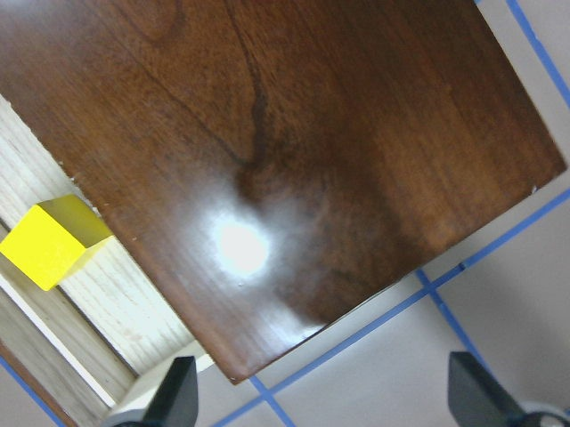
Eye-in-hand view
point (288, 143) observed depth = 10.1 inches.
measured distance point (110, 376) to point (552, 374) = 20.3 inches.
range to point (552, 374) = 20.4 inches.
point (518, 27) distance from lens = 17.5 inches.
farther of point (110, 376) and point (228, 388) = Point (228, 388).
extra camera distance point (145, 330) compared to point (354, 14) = 5.3 inches.
